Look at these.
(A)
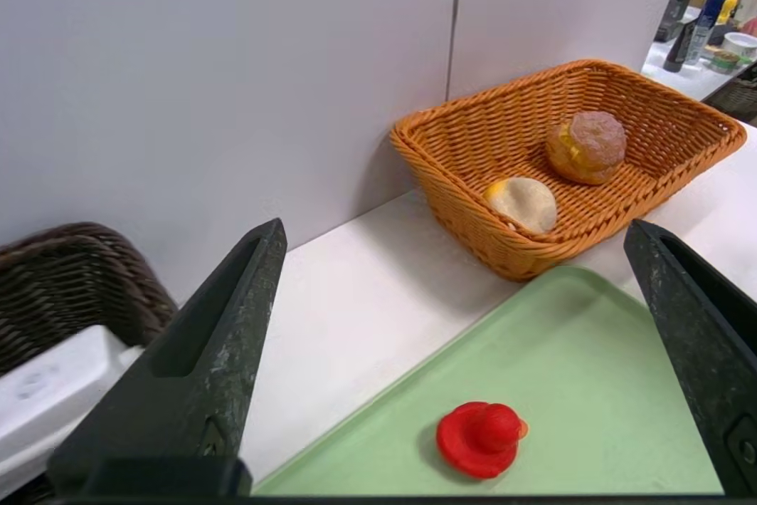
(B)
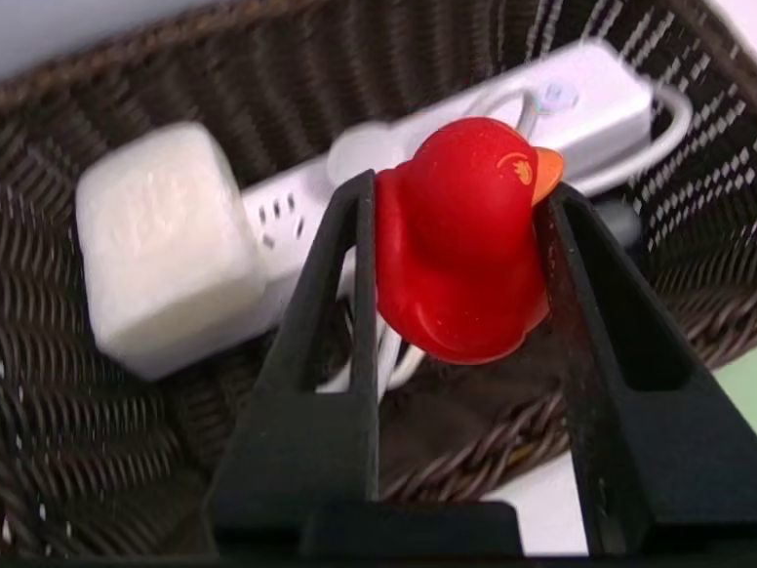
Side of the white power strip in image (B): right.
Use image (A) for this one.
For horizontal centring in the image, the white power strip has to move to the right.
